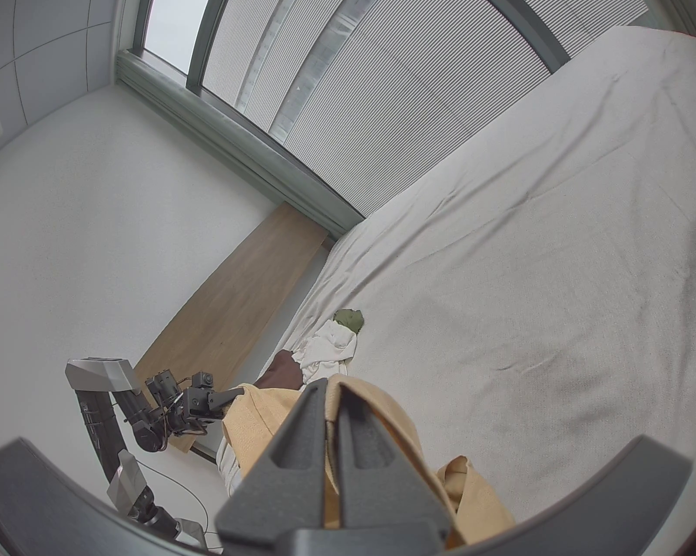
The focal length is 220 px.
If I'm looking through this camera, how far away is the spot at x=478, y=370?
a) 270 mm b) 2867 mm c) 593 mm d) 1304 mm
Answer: a
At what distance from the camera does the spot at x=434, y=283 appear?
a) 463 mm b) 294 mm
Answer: a
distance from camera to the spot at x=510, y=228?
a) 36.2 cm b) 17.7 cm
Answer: a
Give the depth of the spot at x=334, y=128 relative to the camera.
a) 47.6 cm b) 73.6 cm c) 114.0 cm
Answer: c
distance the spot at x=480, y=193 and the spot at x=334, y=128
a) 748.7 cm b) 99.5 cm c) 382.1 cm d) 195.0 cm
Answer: b
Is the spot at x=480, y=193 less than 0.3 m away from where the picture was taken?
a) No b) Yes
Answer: a
